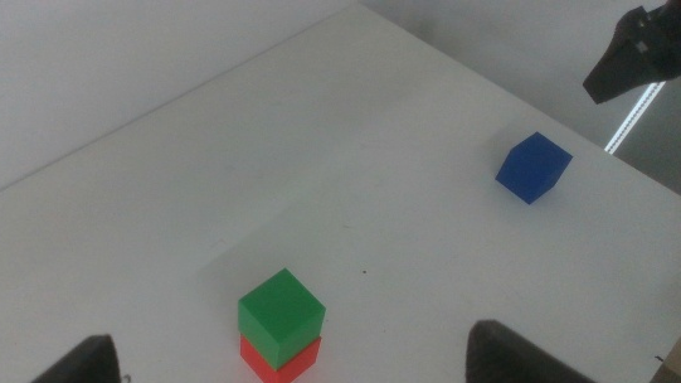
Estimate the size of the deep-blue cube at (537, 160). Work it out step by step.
Real span ≈ 6.7 cm
Edge pixels: (515, 193), (550, 141)
Span in pixels = √((550 − 515)² + (193 − 141)²) = 63 px
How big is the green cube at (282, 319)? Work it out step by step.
Real span ≈ 6.1 cm
Edge pixels: (255, 289), (305, 345)
Span in pixels = √((305 − 255)² + (345 − 289)²) = 75 px
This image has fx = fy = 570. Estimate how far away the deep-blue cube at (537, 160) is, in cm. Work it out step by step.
Distance from the camera = focal length × real span / span in pixels = 570 × 6.7 / 63 = 60.6 cm
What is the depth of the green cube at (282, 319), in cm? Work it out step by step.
Distance from the camera = focal length × real span / span in pixels = 570 × 6.1 / 75 = 46.4 cm
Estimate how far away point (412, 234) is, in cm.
62.5
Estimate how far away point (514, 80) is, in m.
0.90
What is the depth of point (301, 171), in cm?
68.5
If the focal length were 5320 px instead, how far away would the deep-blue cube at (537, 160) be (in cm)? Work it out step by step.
Distance from the camera = focal length × real span / span in pixels = 5320 × 6.7 / 63 = 565.8 cm
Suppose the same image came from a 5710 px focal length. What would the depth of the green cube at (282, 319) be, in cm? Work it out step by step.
Distance from the camera = focal length × real span / span in pixels = 5710 × 6.1 / 75 = 464.4 cm
